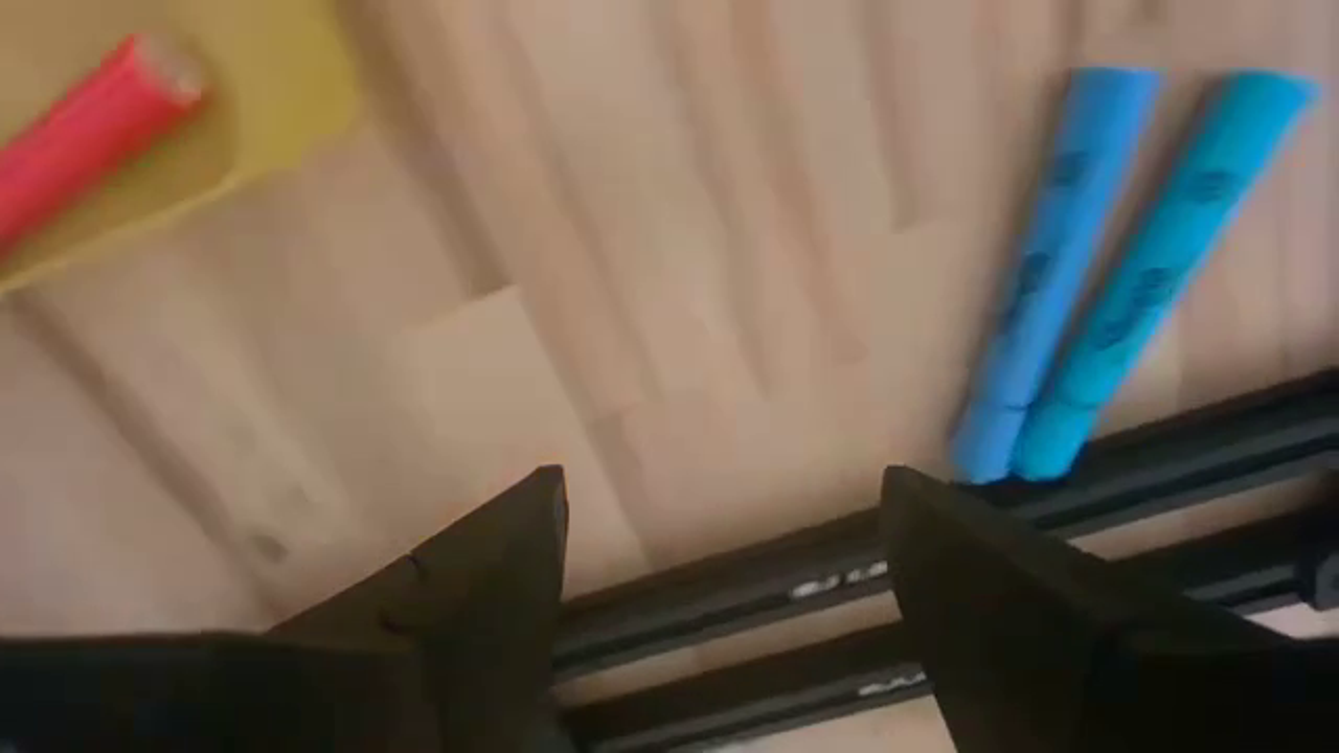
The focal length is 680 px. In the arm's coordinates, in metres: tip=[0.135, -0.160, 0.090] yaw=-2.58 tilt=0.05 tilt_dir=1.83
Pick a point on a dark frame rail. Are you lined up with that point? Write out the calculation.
Dark frame rail: at (848, 555)
Going straight down, the gripper lands at: (703, 307)
Offset right in the picture ≈ 0.050 m
Offset up in the picture ≈ -0.081 m
Picture right, in the arm's axes = (cos(yaw), sin(yaw)) = (cos(-2.58), sin(-2.58)) = (-0.846, -0.533)
Picture up, in the arm's axes = (-sin(yaw), cos(yaw)) = (0.533, -0.846)
Move = offset right × picture right + offset up × picture up = 0.050 × (-0.846, -0.533) + (-0.081) × (0.533, -0.846) = (-0.085, 0.042) m
Goal = tip + move = (0.135, -0.160) + (-0.085, 0.042) = (0.050, -0.118) m
Distance to move = √((-0.085)² + 0.042²) = 0.095 m
Lined up (within 0.02 m)? 0.095 ≥ 0.02, so no
